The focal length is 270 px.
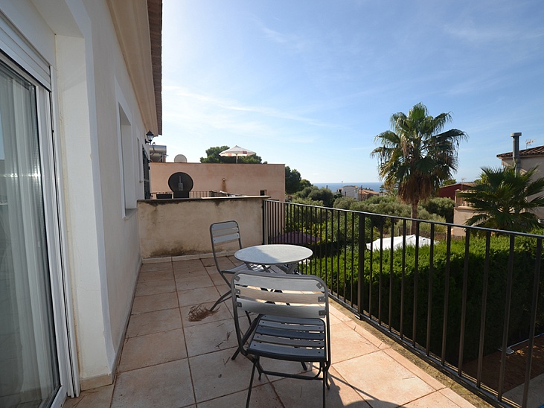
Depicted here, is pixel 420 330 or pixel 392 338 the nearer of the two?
pixel 392 338

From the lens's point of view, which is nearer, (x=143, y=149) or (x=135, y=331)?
(x=135, y=331)

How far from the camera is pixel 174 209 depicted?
456 cm

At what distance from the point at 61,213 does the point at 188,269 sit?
9.21 ft

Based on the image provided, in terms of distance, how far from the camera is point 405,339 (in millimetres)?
2088

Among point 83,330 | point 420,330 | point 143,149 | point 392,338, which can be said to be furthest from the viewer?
point 143,149

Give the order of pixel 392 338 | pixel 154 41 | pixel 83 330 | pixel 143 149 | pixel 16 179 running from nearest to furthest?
pixel 16 179 < pixel 83 330 < pixel 392 338 < pixel 154 41 < pixel 143 149

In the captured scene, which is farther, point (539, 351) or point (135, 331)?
point (539, 351)

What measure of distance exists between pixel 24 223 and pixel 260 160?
1534 inches

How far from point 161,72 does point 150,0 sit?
203 cm

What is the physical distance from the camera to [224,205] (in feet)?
16.0

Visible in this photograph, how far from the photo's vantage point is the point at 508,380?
4332mm

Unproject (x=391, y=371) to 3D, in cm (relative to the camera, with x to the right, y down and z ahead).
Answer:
(77, 109, 173)

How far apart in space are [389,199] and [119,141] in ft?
81.5

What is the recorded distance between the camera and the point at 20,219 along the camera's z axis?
111 centimetres

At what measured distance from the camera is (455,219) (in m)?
15.4

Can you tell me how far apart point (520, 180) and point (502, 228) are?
1.22 metres

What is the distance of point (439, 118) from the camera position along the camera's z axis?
35.7ft

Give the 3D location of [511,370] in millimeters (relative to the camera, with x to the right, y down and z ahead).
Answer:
(4104, 2849, 4576)

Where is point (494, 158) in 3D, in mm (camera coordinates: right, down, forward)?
(11442, -2357, 13732)

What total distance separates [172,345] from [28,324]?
45.0 inches

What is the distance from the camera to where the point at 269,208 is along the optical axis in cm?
486

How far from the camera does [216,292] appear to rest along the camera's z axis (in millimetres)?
3119
